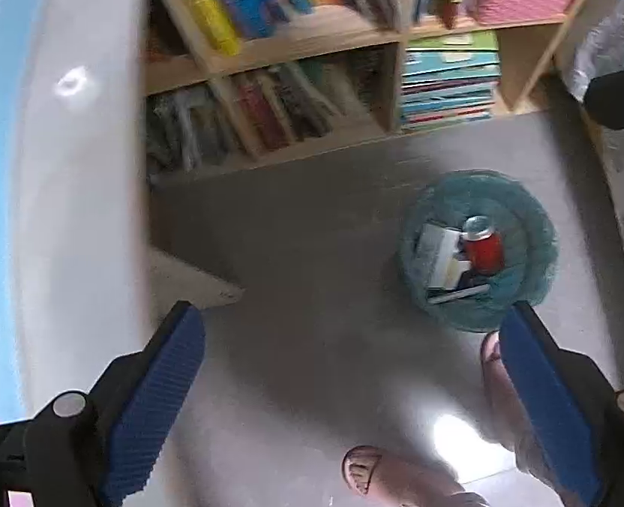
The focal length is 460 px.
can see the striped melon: N
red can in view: Y
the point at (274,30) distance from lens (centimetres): 62
